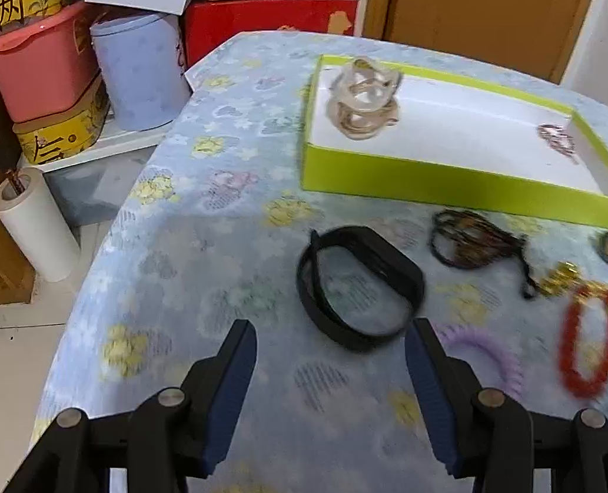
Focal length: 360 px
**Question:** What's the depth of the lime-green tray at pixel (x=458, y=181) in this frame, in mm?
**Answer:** approximately 198 mm

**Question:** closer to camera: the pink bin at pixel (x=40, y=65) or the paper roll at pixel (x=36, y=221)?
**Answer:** the pink bin

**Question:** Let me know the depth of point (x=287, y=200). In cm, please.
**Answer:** approximately 21.5 cm

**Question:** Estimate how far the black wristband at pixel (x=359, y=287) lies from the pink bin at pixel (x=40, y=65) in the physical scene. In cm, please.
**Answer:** approximately 72.9 cm

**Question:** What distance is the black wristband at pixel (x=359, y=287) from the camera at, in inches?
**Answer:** approximately 7.0 in

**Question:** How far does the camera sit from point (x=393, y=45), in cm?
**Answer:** approximately 41.0 cm

